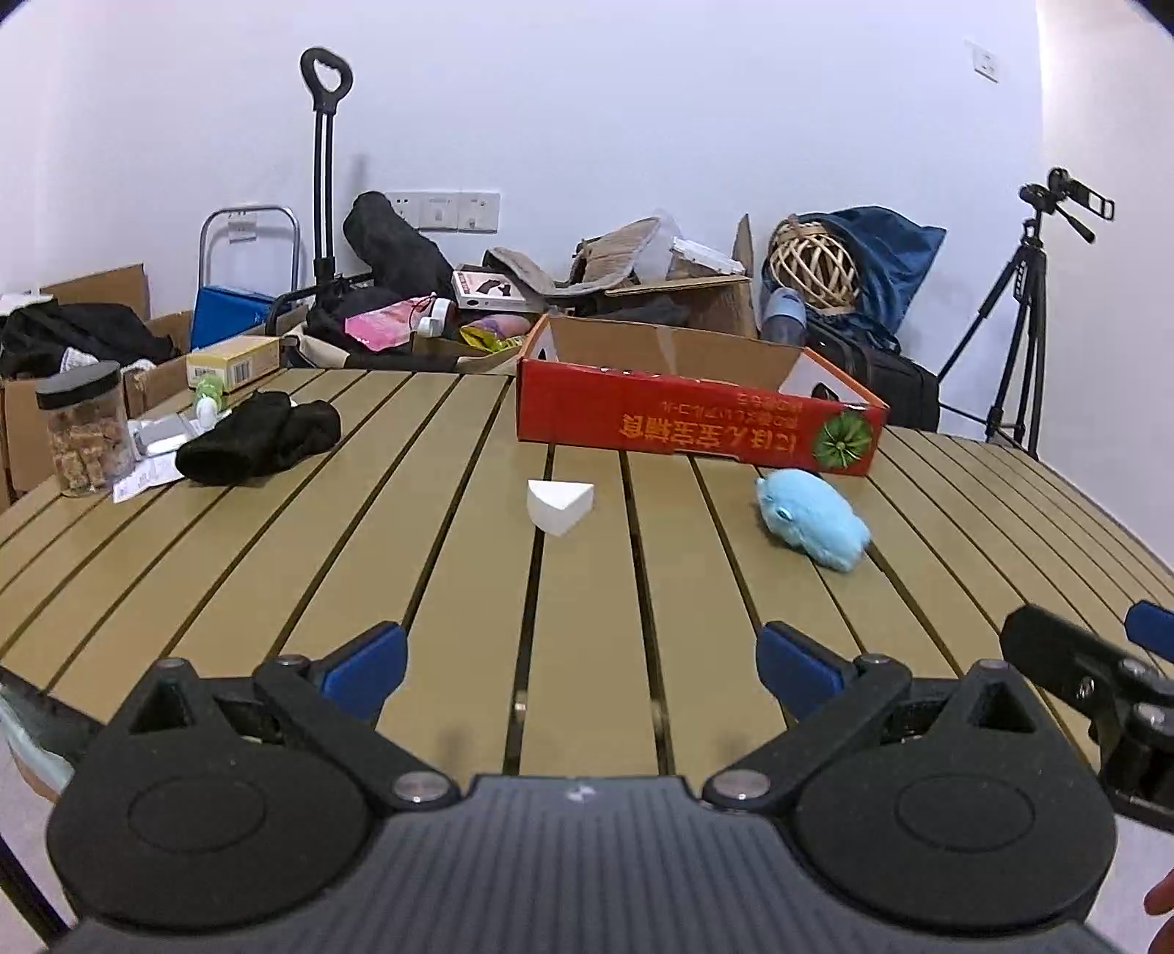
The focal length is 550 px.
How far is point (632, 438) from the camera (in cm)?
46.5
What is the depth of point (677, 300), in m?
0.766
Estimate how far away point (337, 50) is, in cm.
85.6
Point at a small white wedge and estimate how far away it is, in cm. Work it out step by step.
Position in the image: (560, 505)
Edges: (527, 507), (590, 511)
Span in pixels = √((590 - 527)² + (511 - 507)²) = 63 px
Actual span ≈ 4.1 cm
Distance from the camera = focal length · actual span / span in pixels = 550 · 4.1 / 63 = 35.8 cm
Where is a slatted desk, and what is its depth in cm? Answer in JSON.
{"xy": [456, 514], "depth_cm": 35.4}
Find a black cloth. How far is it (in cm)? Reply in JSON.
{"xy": [257, 448], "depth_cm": 35.4}
